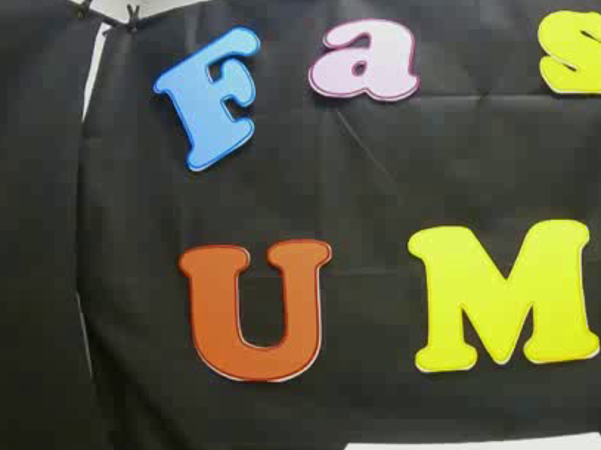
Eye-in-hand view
From the camera's viewpoint, the closer of the spot at [114, 230] and the spot at [454, 269] is the spot at [454, 269].
Between the spot at [296, 111] and the spot at [426, 402], the greater distance from the camera belongs to the spot at [296, 111].
In the real scene, the spot at [454, 269] and the spot at [296, 111] are separated by 46.8 centimeters, point to point.
The range from the camera to the spot at [455, 8] is 88.2 centimeters.
The spot at [457, 347] sits 76.6 centimeters from the camera.
The spot at [426, 402] lies at a distance from the spot at [349, 300] of about 25.1 centimeters.
The camera sees the spot at [349, 300] at a depth of 83.1 centimeters.
